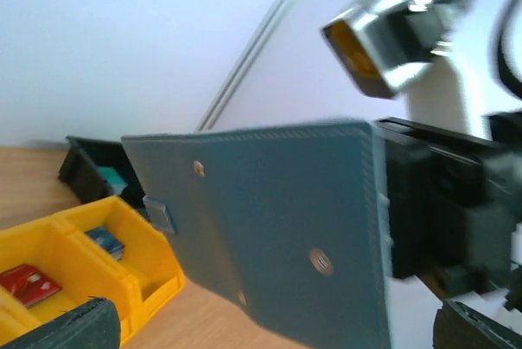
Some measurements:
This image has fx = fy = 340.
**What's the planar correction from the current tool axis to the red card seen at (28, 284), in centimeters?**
left 30.1, down 19.7

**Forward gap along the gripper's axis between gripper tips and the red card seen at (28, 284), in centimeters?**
24.3

